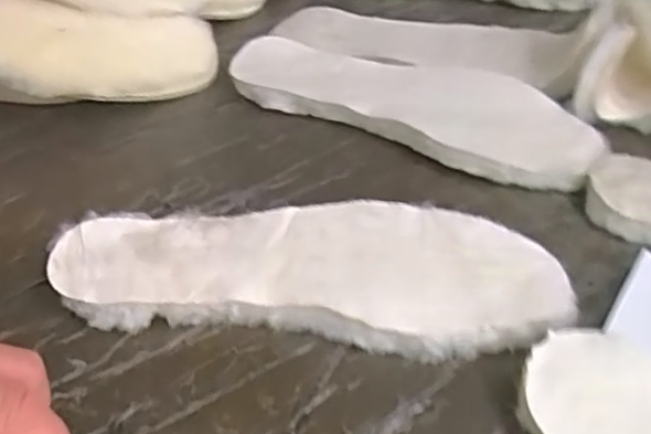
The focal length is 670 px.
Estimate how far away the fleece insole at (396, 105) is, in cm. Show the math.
Opposite edges: (244, 45), (597, 159)
Actual size ≈ 26.9 cm
Size in pixels = sqrt((597 - 244)^2 + (159 - 45)^2) = 371 px
Depth = focal length * actual size / size in pixels = 670 * 26.9 / 371 = 48.6 cm
